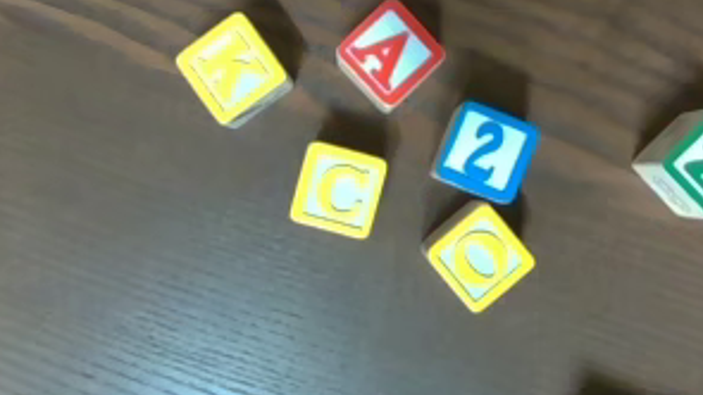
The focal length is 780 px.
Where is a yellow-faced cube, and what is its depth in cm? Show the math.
Position in the image: (480, 258)
Edge pixels: (448, 220), (506, 289)
Apparent span = √((506 − 448)² + (289 − 220)²) = 90 px
Physical span ≈ 3.3 cm
Distance from the camera = focal length × physical span ÷ apparent span = 780 × 3.3 ÷ 90 = 28.6 cm
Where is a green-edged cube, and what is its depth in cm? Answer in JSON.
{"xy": [699, 162], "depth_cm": 27.8}
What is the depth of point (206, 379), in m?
0.314
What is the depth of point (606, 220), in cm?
30.9
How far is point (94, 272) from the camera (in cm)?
31.2
